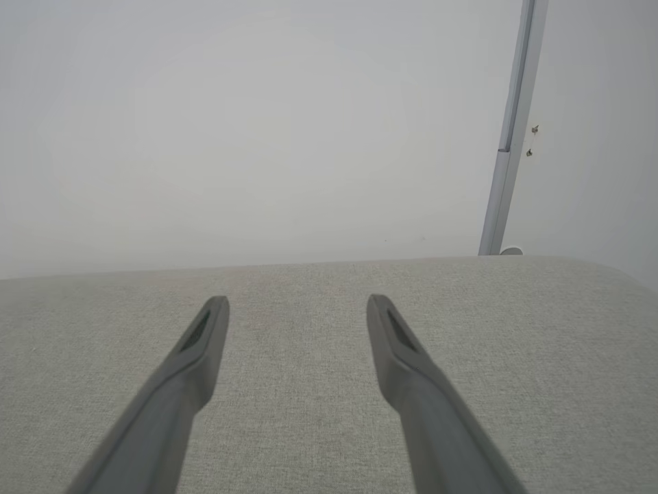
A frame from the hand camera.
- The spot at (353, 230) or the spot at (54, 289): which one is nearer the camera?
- The spot at (54, 289)
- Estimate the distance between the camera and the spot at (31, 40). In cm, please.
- 44.8 centimeters
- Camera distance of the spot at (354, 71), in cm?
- 52.2 centimeters
